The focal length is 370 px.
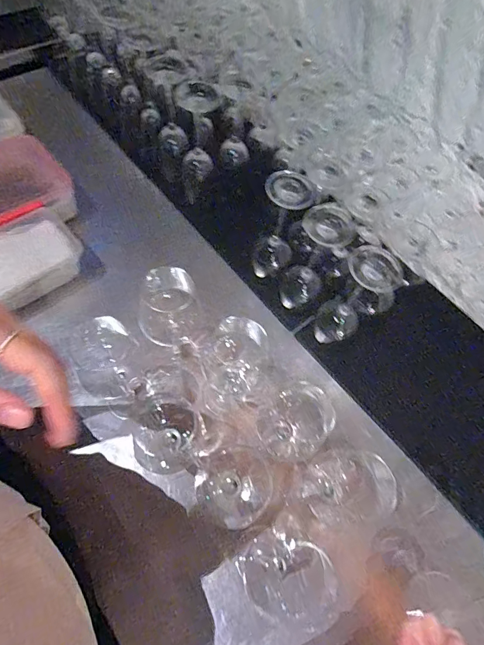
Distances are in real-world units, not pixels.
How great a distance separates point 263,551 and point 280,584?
0.145ft

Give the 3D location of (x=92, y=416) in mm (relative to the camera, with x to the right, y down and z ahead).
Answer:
(-227, 142, 558)

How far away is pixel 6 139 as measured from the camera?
0.67 metres

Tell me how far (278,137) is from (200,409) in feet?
1.71

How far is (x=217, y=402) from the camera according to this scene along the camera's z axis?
0.60m

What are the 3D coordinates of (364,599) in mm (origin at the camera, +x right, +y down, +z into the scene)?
(164, 372, 496)

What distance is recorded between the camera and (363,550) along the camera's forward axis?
524 millimetres

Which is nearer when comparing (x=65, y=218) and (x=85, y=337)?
(x=85, y=337)

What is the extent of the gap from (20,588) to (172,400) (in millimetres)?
364

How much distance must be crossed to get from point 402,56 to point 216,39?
0.33 meters

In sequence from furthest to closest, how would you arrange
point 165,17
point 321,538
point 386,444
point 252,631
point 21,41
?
point 21,41, point 165,17, point 386,444, point 321,538, point 252,631

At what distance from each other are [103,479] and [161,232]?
0.44 metres

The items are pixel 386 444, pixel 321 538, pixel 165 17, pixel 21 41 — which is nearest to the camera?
pixel 321 538

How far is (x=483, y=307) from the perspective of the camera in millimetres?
709

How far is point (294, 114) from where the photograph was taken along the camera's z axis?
0.68 metres

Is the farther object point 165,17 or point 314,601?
point 165,17

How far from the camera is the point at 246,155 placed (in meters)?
0.71

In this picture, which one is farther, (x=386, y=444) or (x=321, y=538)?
(x=386, y=444)

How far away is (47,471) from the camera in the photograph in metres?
0.52

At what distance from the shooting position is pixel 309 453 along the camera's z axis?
573mm

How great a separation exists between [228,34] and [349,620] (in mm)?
962

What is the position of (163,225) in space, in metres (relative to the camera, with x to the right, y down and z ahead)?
(-0.152, -0.189, 0.722)

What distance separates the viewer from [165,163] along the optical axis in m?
0.72
